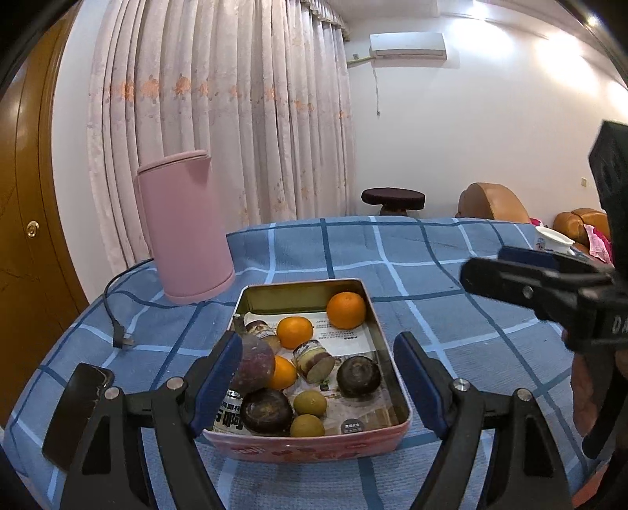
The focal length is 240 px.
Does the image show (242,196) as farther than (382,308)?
Yes

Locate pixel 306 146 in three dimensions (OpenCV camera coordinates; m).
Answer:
(-0.074, -0.945, 1.665)

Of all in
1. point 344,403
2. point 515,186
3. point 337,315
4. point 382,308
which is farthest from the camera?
point 515,186

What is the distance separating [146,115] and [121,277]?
0.715 metres

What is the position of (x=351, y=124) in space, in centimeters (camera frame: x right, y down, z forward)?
(36.7, -154.4, 221.1)

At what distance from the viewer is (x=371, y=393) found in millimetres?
195

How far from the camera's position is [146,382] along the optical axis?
19.6 centimetres

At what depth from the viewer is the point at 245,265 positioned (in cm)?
44.4

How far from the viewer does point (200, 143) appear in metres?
0.921

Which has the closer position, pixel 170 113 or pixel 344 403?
pixel 344 403

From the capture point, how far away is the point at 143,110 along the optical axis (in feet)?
1.971

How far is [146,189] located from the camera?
266 mm

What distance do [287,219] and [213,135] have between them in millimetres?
730

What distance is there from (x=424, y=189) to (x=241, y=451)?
2727mm

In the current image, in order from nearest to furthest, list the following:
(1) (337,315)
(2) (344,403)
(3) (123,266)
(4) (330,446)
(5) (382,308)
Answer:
(4) (330,446) → (2) (344,403) → (1) (337,315) → (5) (382,308) → (3) (123,266)

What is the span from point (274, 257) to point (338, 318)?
0.734 feet

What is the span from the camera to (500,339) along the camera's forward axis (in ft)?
0.750

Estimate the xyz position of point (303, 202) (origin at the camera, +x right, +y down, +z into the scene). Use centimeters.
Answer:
(-10.1, -51.8, 178.3)

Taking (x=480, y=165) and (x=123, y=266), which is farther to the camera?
(x=480, y=165)

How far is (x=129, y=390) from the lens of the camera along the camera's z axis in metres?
0.183

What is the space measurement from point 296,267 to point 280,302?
13.9cm

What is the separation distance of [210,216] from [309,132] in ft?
5.366

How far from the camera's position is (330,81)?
1.739 m
